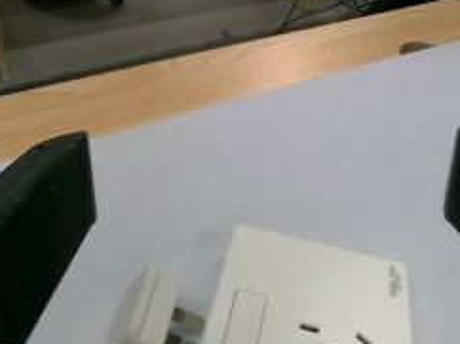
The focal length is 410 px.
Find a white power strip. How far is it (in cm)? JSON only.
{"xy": [310, 301], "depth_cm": 18.1}
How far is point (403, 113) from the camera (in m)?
0.312
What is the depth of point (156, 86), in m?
0.355
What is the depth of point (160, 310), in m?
0.167
